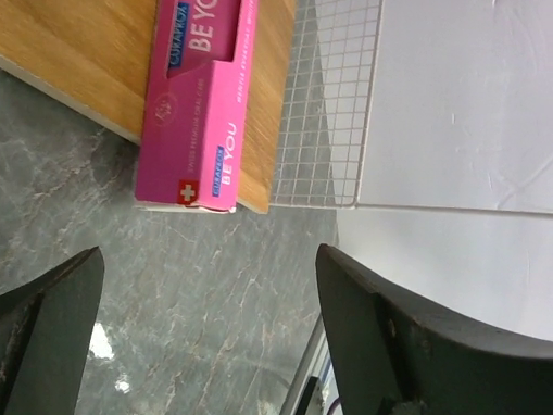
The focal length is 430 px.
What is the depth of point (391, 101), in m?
0.487
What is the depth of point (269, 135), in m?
0.324
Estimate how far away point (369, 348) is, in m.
0.098
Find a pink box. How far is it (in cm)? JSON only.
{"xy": [189, 167], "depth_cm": 18.0}
